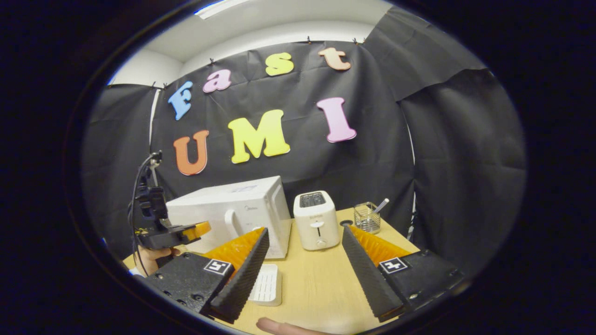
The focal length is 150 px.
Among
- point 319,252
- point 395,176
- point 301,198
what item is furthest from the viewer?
point 395,176

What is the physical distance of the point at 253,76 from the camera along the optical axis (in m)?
0.808

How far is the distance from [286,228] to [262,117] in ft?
2.338

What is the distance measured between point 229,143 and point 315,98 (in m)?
0.611

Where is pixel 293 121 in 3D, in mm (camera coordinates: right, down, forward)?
(-39, -320, 819)

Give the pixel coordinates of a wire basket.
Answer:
[367, 217]

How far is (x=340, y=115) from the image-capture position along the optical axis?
788mm

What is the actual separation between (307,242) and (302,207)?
13.1 cm

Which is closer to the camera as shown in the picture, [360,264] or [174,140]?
[360,264]

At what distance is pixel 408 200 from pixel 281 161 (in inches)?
33.65

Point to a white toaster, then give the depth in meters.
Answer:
(316, 225), 0.399 meters

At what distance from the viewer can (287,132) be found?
32.46 inches

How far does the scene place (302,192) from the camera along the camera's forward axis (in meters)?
0.832

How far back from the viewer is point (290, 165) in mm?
830

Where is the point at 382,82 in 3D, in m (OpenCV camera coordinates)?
(0.551, -0.666, 0.716)

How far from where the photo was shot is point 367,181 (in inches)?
31.60

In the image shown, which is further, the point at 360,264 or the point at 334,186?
the point at 334,186

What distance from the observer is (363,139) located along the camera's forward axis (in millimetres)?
789

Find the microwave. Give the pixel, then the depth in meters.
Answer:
[233,211], 0.360 meters

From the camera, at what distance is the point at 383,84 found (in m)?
0.716

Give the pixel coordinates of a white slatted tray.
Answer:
(266, 285)
